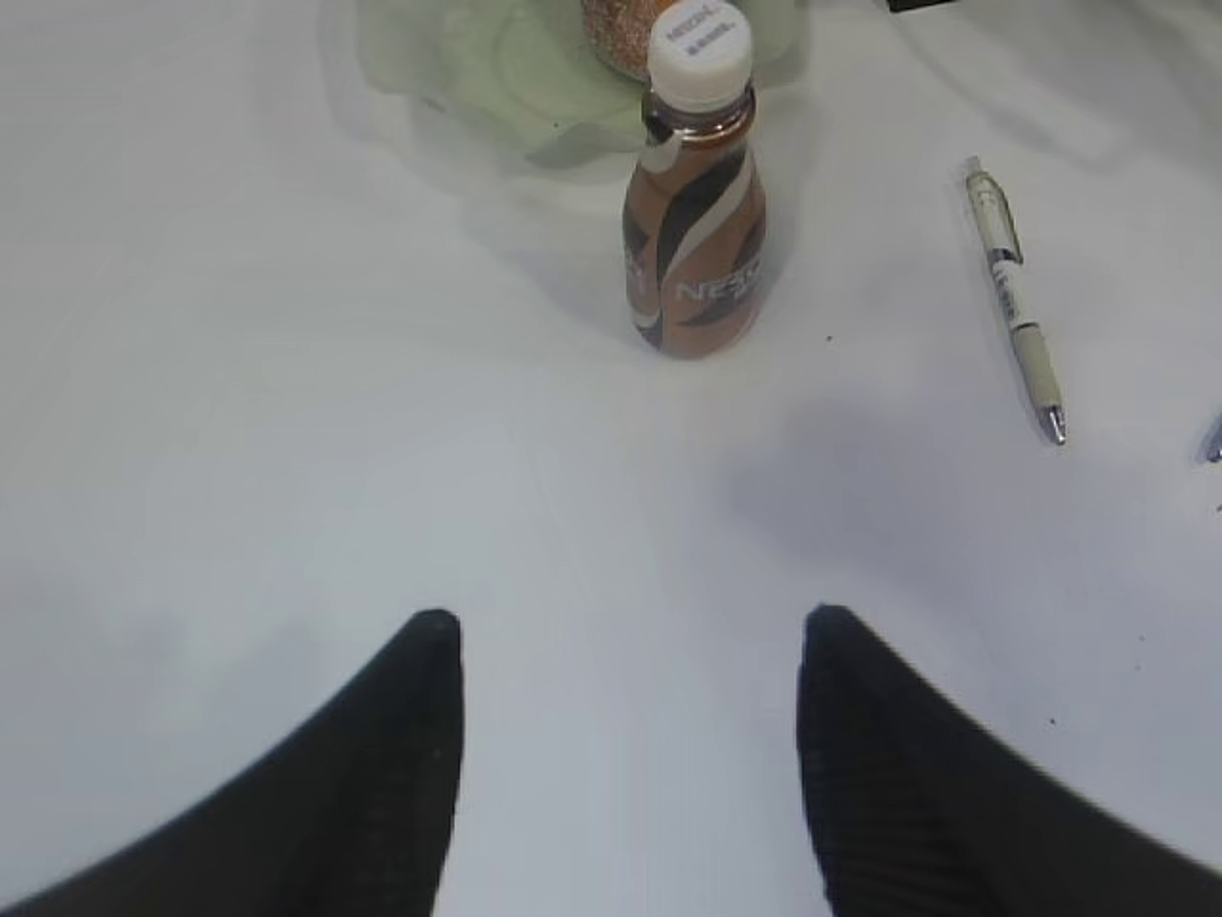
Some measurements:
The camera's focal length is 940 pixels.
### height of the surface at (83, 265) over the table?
Roughly 0.000 m.

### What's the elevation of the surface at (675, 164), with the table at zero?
Roughly 0.126 m.

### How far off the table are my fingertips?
Roughly 0.261 m.

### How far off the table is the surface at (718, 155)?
Roughly 0.130 m.

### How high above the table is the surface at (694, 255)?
Roughly 0.085 m.

